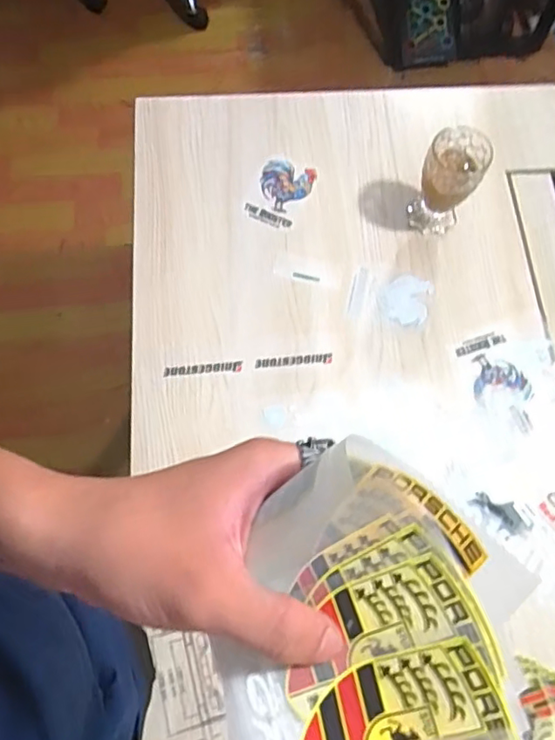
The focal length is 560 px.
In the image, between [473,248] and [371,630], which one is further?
[473,248]

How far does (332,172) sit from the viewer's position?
792 mm

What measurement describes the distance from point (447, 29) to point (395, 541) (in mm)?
1919

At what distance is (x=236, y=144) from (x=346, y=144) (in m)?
0.157

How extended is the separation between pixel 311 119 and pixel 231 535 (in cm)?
73.4

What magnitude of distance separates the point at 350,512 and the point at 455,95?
0.792 metres

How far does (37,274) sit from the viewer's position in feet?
5.062

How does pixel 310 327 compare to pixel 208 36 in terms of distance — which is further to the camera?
pixel 208 36

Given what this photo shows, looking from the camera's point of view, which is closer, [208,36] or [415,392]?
[415,392]

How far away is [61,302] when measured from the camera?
1.531m

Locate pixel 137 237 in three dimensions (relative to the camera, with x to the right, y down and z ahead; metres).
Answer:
(-0.186, -0.176, 0.750)

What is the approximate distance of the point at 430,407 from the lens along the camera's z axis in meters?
0.689

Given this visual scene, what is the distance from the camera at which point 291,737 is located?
205mm

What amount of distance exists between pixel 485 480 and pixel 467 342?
0.173m

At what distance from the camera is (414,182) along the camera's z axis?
0.792 meters

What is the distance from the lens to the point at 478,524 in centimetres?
64.9

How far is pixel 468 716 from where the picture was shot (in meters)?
0.199

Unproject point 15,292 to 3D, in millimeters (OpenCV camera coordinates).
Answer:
(-710, -209, 1527)

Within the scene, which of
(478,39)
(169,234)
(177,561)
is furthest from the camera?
(478,39)

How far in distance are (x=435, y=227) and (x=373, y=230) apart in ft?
0.270

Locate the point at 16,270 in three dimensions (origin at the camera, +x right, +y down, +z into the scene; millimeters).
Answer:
(-711, -272, 1536)

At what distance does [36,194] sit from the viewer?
1765 mm

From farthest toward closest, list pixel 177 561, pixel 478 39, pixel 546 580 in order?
pixel 478 39 → pixel 546 580 → pixel 177 561
